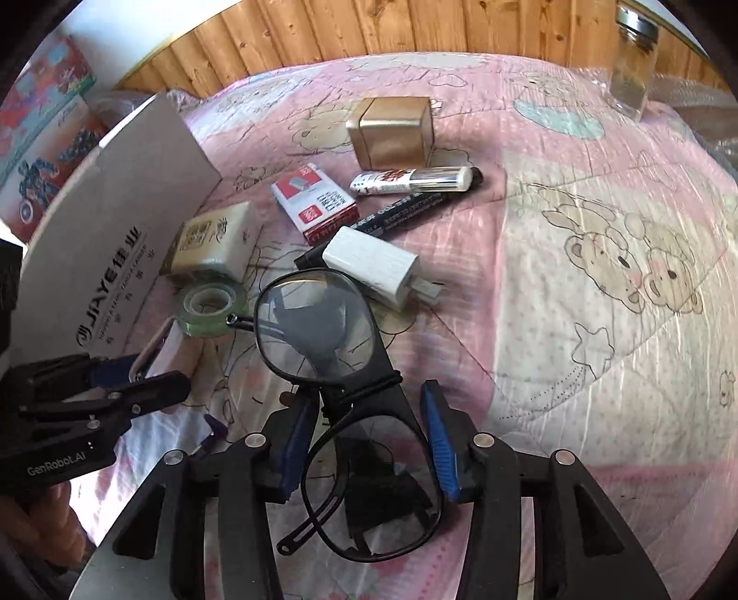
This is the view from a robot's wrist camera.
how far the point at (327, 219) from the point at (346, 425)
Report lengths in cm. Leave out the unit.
11.7
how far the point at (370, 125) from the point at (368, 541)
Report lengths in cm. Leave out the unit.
23.6
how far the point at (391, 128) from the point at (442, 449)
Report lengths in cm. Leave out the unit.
18.0
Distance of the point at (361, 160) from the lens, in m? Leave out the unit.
0.190
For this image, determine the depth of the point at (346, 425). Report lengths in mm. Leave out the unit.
102
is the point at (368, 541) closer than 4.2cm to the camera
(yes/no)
no
